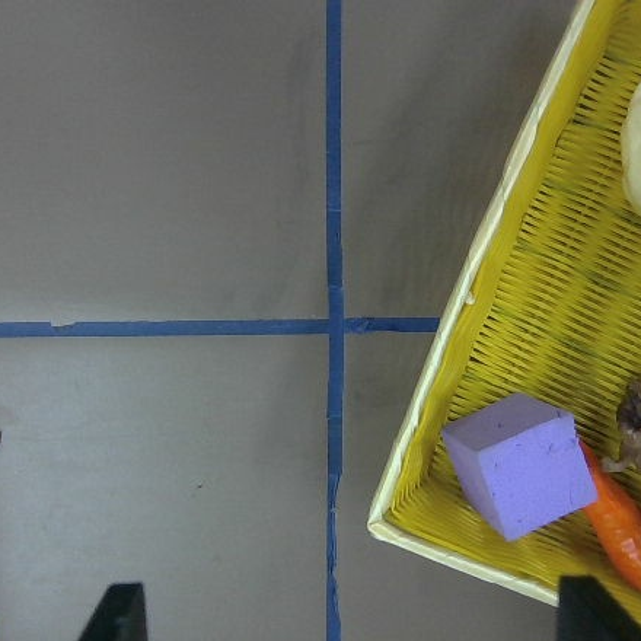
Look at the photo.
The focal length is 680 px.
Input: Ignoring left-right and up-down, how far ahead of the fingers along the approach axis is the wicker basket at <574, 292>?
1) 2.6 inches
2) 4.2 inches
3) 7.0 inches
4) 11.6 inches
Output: 4) 11.6 inches
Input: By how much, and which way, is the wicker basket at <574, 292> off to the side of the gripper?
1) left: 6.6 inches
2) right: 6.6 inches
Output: 2) right: 6.6 inches
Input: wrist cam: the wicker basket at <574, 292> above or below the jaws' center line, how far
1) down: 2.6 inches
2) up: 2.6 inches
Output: 2) up: 2.6 inches
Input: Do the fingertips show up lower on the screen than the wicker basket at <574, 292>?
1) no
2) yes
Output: 2) yes
